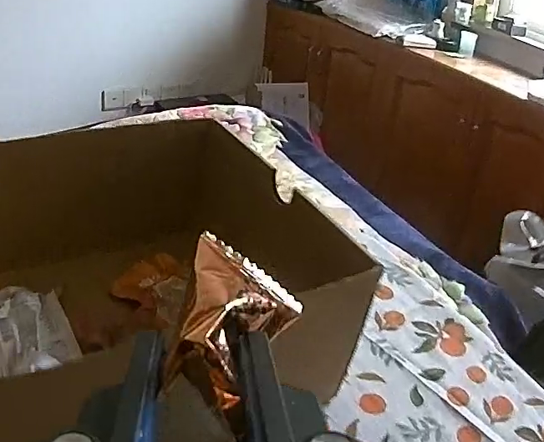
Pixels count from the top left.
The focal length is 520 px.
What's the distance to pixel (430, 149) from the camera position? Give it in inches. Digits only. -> 63.3
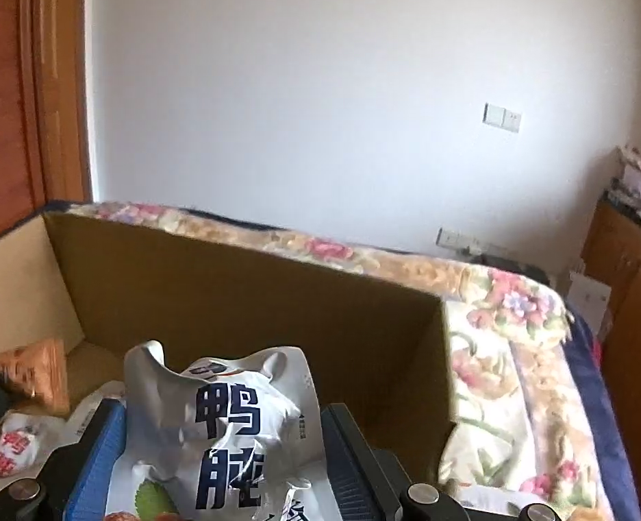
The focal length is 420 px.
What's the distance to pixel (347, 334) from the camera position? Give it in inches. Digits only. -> 10.8
